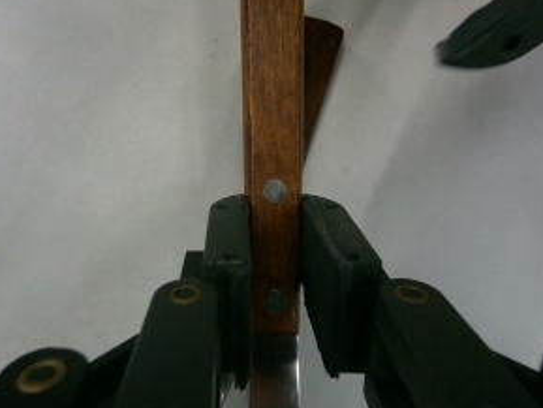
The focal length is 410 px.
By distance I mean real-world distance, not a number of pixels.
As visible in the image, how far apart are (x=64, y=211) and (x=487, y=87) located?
0.145 metres

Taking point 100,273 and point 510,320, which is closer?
point 100,273

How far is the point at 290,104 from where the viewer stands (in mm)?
90

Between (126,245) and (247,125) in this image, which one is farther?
(126,245)

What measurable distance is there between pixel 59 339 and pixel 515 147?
15.8 cm

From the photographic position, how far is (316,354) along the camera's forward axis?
0.114 m

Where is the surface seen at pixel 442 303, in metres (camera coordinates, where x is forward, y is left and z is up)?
(0.065, -0.026, -0.015)

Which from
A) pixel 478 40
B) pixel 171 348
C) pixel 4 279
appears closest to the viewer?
pixel 171 348

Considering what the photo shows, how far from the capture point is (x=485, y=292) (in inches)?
5.35

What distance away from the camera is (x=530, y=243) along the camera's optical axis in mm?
141

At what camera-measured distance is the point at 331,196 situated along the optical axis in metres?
0.131

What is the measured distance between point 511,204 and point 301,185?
0.089 meters

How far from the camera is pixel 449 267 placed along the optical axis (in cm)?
13.5

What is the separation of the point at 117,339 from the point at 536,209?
141mm

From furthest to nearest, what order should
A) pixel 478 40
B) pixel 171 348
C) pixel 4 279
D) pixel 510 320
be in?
pixel 510 320 > pixel 4 279 > pixel 478 40 > pixel 171 348

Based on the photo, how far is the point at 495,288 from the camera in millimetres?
137

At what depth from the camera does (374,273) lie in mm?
71

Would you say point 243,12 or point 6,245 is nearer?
point 243,12

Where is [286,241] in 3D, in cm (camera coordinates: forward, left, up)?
(9.0, -0.3, -0.8)

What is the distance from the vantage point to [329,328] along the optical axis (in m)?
0.074

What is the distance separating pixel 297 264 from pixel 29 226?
3.16 inches

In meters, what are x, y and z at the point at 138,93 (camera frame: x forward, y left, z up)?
(0.125, 0.042, 0.035)

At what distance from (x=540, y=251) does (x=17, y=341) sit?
0.165 m
